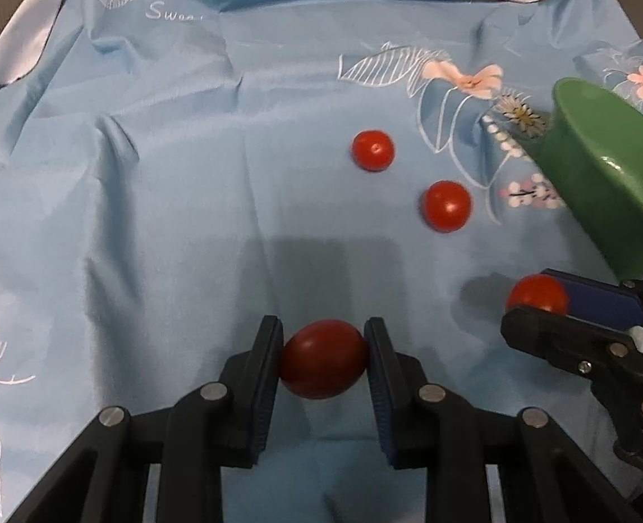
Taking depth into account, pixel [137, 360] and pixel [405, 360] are 126 mm apart.
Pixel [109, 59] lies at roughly 289 mm from the camera.
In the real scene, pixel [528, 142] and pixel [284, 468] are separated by 318 mm, point to point.
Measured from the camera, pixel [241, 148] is 231 mm away.
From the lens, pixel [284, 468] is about 132 mm away.
